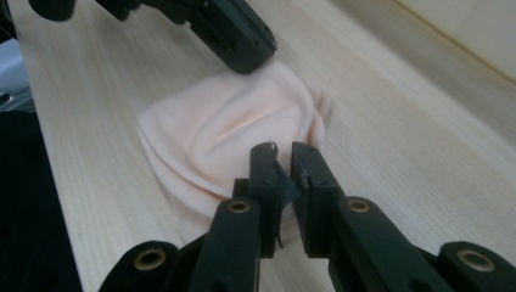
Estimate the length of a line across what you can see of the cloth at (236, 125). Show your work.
Real span: about 7.9 cm
Endpoints: (160, 181), (300, 80)
Span in pixels = sqrt((300 - 160)^2 + (181 - 80)^2) = 173 px
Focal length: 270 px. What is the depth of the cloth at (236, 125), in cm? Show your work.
Distance = focal length * real span / span in pixels = 270 * 7.9 / 173 = 12.3 cm
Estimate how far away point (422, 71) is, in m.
0.15
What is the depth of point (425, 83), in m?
0.14
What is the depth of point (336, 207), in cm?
6.7
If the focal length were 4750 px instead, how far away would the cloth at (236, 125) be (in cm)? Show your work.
Distance = focal length * real span / span in pixels = 4750 * 7.9 / 173 = 216.9 cm
